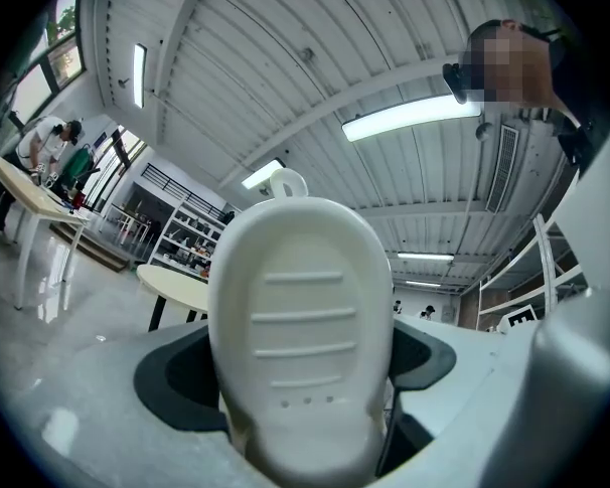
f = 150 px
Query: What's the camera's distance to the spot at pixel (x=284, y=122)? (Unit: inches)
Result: Around 62.8in.
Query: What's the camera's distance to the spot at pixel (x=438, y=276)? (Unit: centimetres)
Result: Maybe 409.5cm.
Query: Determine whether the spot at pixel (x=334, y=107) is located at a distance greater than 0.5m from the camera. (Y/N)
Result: Y.
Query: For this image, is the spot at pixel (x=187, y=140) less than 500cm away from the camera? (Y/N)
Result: Y.
